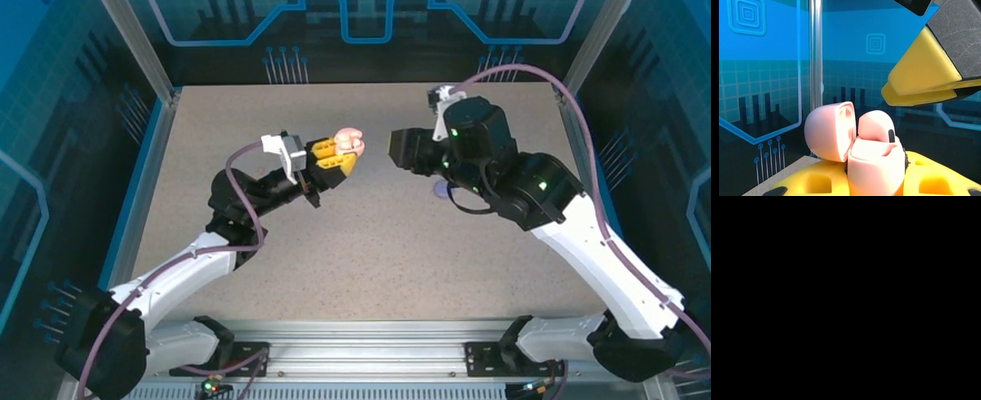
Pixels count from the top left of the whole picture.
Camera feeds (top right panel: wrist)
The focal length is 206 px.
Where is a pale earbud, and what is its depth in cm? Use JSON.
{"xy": [873, 125], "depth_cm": 9.0}
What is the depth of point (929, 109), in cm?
71.6
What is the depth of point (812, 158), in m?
0.836
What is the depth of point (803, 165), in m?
0.789
